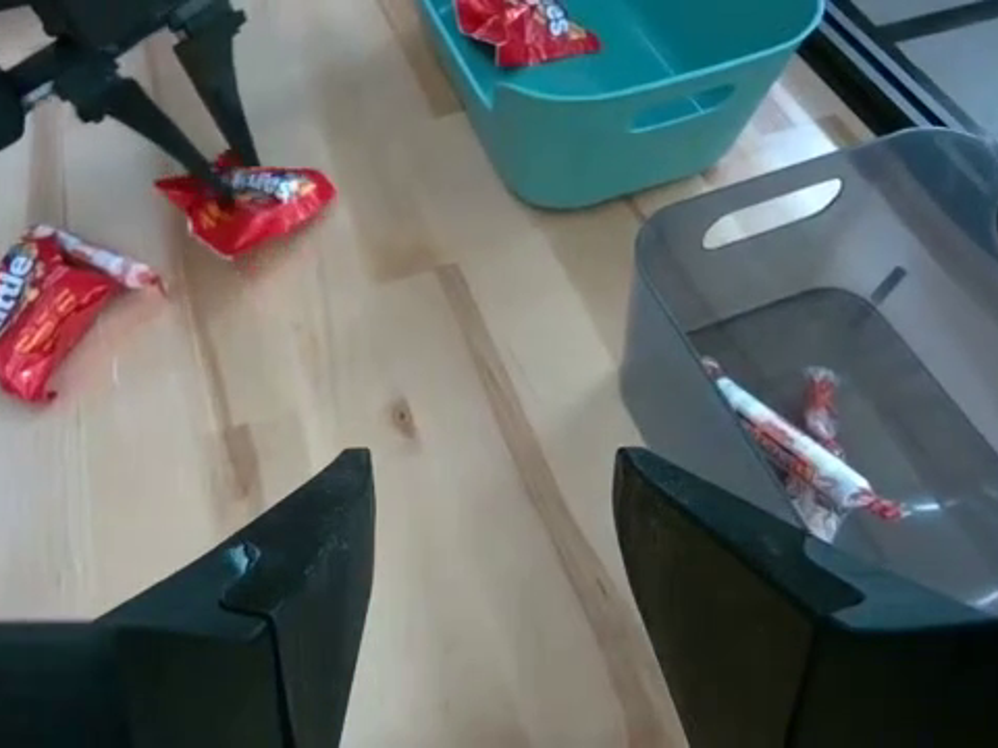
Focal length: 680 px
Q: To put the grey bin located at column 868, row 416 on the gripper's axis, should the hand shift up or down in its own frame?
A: Down.
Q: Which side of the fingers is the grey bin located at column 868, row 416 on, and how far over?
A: 15.7 cm to the right.
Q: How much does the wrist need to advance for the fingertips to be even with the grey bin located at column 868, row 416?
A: ~14.9 cm.
